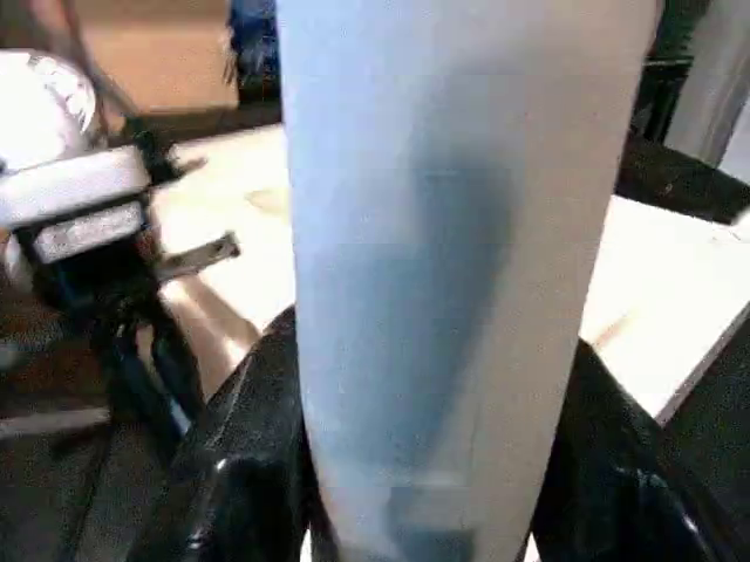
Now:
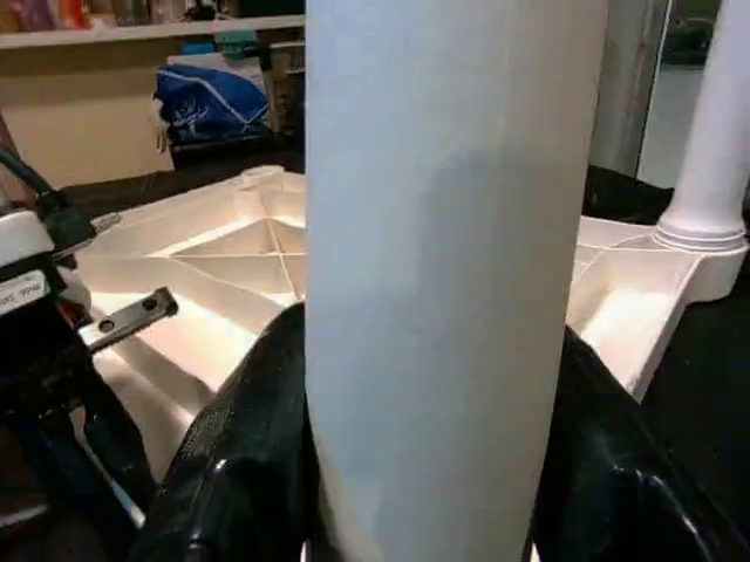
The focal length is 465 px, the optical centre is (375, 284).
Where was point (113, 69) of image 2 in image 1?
out of view
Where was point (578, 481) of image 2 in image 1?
on the gripper
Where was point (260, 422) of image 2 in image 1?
on the gripper
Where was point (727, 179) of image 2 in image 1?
out of view
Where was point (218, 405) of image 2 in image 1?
on the gripper
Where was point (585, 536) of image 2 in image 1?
on the gripper
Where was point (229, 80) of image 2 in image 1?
hidden
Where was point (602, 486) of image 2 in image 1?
on the gripper
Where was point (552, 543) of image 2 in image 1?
on the gripper
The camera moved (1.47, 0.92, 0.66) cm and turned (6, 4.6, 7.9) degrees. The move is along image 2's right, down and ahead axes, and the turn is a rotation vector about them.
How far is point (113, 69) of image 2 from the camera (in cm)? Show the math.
Match in image 1: out of view, so can't triangulate
Depth ≈ 110.4 cm
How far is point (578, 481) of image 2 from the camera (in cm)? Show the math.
Match in image 1: it moves with the camera, so can't triangulate
Depth ≈ 6.7 cm
